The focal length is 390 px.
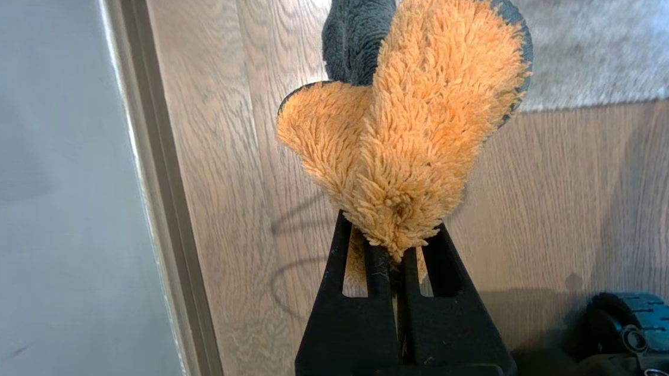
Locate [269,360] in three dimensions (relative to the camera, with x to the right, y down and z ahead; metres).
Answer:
(-0.103, 0.274, 0.609)

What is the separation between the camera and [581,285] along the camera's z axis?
545 millimetres

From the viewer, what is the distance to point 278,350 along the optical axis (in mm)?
604

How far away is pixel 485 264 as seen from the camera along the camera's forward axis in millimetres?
551

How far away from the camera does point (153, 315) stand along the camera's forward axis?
0.48m

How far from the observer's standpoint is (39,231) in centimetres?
33.6

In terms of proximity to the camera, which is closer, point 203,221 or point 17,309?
point 17,309

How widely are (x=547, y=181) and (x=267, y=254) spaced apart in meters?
0.41

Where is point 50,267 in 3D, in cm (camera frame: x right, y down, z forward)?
(-24.8, 7.0, 34.5)

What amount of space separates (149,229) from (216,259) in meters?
0.12

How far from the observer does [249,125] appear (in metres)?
0.53

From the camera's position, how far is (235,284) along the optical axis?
58.3cm

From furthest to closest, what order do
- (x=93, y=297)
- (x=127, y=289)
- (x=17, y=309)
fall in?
(x=127, y=289) > (x=93, y=297) > (x=17, y=309)

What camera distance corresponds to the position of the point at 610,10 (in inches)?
18.17

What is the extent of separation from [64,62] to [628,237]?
71.4cm

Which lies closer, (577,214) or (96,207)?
(96,207)

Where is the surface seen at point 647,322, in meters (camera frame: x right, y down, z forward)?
(0.369, 0.159, 0.434)

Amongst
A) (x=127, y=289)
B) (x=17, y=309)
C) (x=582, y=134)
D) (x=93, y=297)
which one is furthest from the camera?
(x=582, y=134)

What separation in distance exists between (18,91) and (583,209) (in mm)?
646

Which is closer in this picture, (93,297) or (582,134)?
(93,297)

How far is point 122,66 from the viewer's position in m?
0.46

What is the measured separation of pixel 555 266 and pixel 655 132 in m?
0.22

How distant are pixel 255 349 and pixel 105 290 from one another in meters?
0.27
